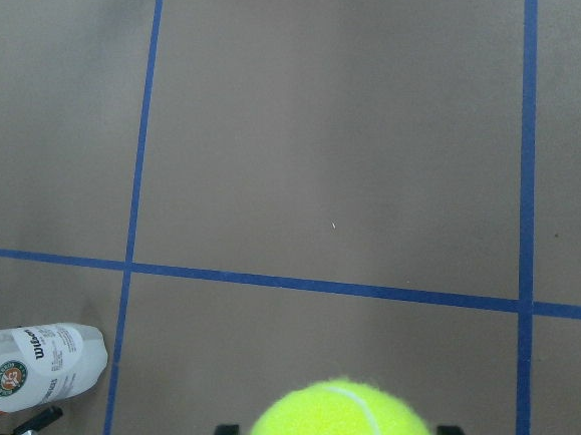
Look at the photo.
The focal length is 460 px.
What would you say the width of the label at (51, 349) is? Roughly is fine.
6cm
Given the label at (51, 349) and the ball at (334, 407), return the one closer to the camera.
1) the label
2) the ball
2
